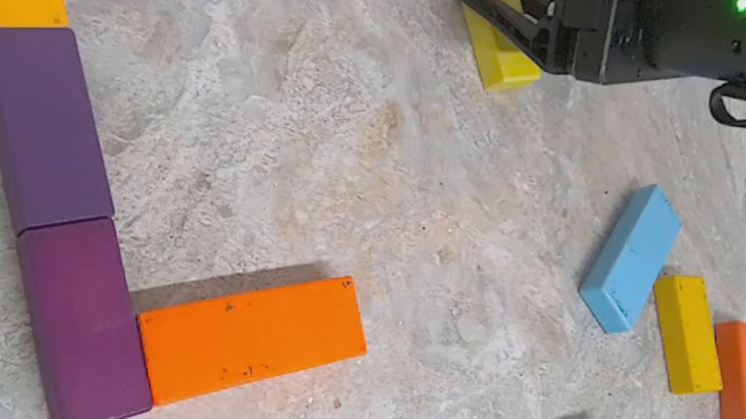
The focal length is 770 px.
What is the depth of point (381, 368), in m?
0.30
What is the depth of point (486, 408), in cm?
32.9
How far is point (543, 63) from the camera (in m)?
0.36
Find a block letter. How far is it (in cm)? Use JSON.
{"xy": [47, 125], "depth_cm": 23.5}
